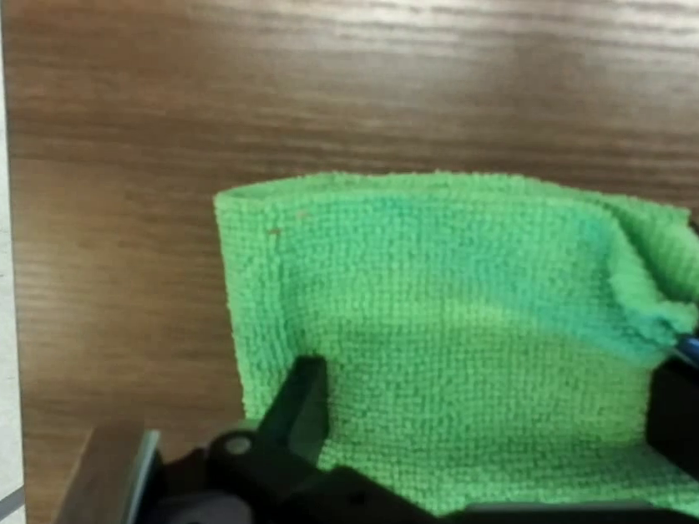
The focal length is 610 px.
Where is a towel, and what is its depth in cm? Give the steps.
Pixel: (490, 295)
Edges: (232, 329), (668, 356)
Size in pixels = √((668 - 232)² + (356 - 329)²) = 437 px
Actual size ≈ 10.1 cm
Depth = focal length × actual size / size in pixels = 610 × 10.1 / 437 = 14.1 cm
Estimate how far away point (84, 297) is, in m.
0.159
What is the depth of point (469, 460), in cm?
15.1
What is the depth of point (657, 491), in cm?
14.7
